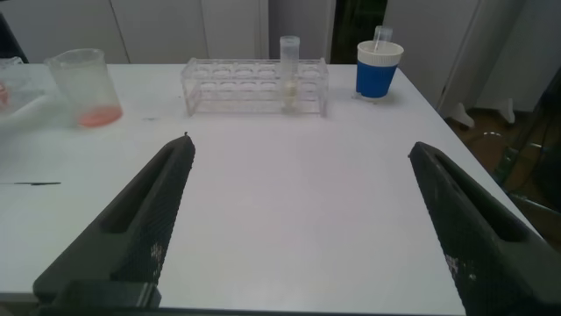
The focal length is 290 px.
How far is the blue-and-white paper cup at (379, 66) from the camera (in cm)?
50.2
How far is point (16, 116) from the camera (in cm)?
49.2
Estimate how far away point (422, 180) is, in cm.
10.9
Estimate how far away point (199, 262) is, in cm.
27.3
